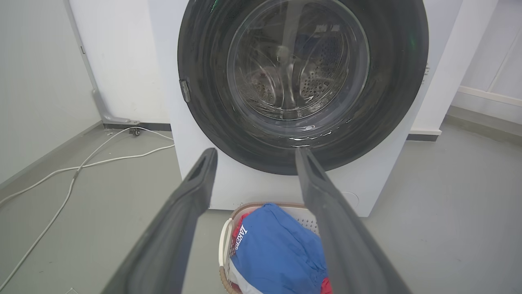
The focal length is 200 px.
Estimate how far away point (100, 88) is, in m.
1.076
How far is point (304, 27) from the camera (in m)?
0.414
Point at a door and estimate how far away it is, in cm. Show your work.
Location: (391, 82)
Edges: (180, 87), (419, 87)
Span in the image = 419 - 180 = 239 px
Real span ~ 48.5 cm
Depth = focal length * real span / span in the image = 200 * 48.5 / 239 = 40.6 cm
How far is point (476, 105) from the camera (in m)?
1.364
